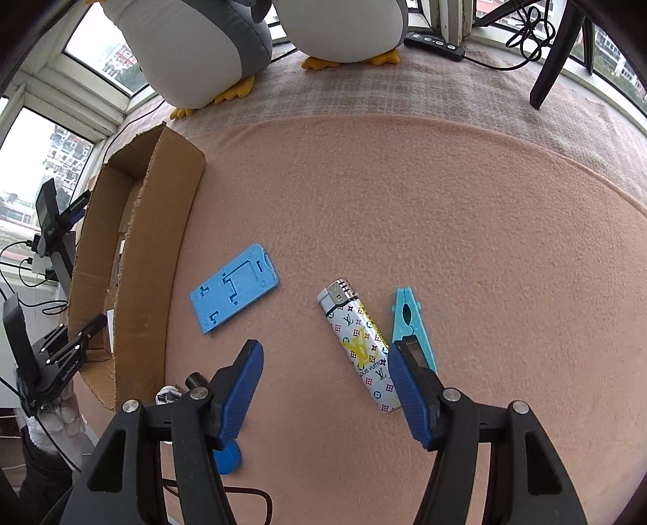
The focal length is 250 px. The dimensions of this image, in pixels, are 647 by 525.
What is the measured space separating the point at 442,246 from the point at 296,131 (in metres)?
0.153

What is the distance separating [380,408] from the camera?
138mm

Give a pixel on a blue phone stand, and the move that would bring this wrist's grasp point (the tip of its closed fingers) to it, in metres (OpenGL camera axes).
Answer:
(235, 293), offset (-0.067, 0.027, -0.046)

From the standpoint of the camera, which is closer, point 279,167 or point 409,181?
point 409,181

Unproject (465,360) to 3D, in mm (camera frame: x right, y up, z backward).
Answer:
(86, -49, -130)

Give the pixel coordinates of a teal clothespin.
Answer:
(411, 323)

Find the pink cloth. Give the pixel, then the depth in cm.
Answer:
(445,194), 14.7 cm

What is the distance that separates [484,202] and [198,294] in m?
0.224

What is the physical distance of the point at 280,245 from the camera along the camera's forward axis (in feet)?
0.578

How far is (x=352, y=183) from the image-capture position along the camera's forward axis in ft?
0.548

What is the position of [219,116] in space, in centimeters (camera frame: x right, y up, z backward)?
(-12.5, 19.5, -23.1)

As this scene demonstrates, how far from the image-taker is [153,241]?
169mm

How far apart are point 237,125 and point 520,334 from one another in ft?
0.999

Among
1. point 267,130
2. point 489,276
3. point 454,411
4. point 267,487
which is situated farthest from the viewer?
point 267,130

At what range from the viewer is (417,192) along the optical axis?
0.153 metres

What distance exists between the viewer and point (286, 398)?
0.159 metres

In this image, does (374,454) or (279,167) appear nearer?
(374,454)

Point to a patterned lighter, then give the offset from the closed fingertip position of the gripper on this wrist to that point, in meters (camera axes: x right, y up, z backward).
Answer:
[360,343], offset (0.019, 0.001, -0.009)

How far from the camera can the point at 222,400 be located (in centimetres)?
7.0

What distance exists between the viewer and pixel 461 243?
5.52 inches

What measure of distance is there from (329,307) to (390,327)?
3.9 centimetres
